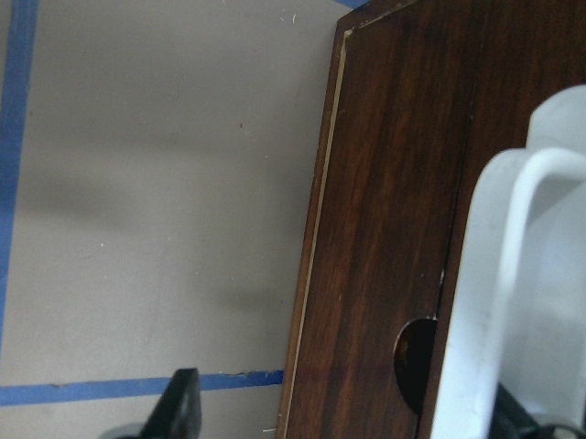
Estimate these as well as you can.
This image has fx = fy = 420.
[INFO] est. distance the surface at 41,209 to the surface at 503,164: 0.199 m
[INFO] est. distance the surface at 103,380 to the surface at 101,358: 0.012 m
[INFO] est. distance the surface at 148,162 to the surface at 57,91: 0.052 m
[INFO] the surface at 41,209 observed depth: 0.202 m
